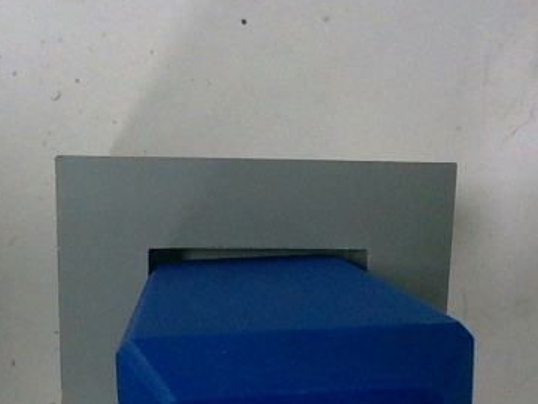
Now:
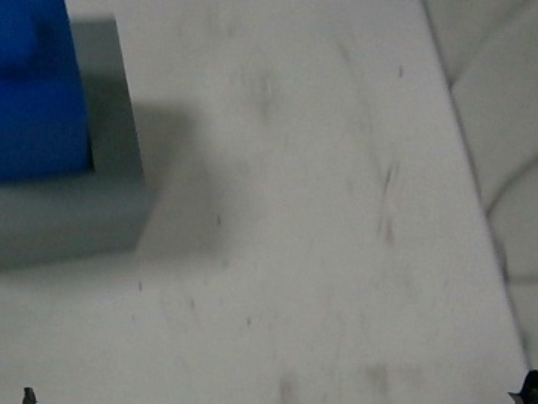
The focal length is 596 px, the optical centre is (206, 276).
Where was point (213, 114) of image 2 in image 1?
[507, 215]
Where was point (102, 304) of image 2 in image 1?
out of view
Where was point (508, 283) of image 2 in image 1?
out of view
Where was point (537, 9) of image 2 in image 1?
out of view
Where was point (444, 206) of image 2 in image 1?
out of view
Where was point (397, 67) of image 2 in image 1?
out of view
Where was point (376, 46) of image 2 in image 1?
out of view
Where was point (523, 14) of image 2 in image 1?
out of view
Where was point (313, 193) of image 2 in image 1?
out of view
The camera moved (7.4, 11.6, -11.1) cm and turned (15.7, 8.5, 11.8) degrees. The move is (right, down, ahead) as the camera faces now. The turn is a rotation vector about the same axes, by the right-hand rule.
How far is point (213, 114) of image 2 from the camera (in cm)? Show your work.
Same point in image 1: (507, 215)
Lens distortion: small
With the camera's turn undone = (507, 215) rotated by (-15.7, -8.5, -11.8) degrees = (401, 329)
Parallax in y = 329 - 114 = 215 px
Pixels from centre = 329 - 276 = 53 px
Depth = (focal length · move down - pixels from centre · move ahead) / parallax = (596 · 11.6 - 53 · (-11.1)) / 215 = (6913.6 - (-588.3)) / 215 = 7501.9 / 215 = 34.9 cm
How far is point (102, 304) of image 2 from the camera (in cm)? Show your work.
Same point in image 1: out of view, so can't triangulate
Depth ≈ 31.6 cm
